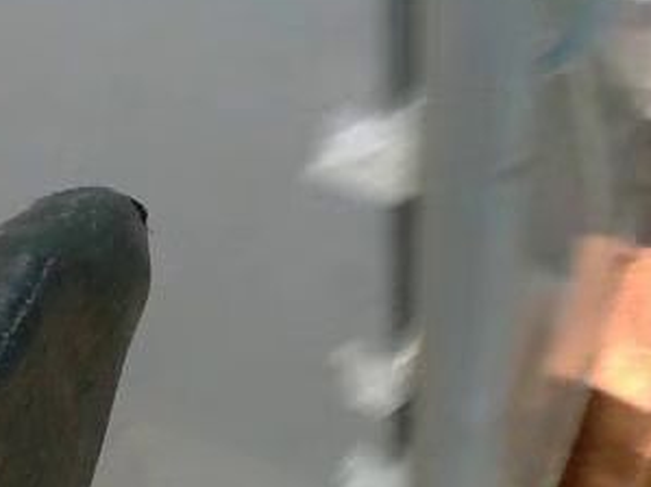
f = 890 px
Query: How far is the spot at pixel column 31, row 281 from me, looking through this camera, in mm?
Result: 74
Query: How much more distant than the spot at pixel column 493, row 309 is the spot at pixel column 645, row 385, in mm?
Result: 413
Query: How far off is the spot at pixel column 451, row 309 from whoever took this picture, in mm?
Result: 355
Query: What's the camera's distance to the spot at pixel column 144, row 16, in mm?
Result: 330
Query: Estimate the camera's range to the spot at pixel column 183, row 29. In mm, please.
Result: 323
